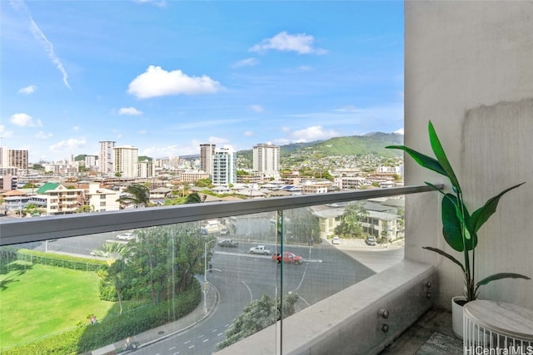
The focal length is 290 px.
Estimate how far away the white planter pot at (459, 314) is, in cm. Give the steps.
Endpoints: (458, 296), (458, 337)
Real size ≈ 33.2 cm
Size in pixels = 337 - 296 = 41 px
Depth = focal length · real size / size in pixels = 290 · 33.2 / 41 = 234.8 cm
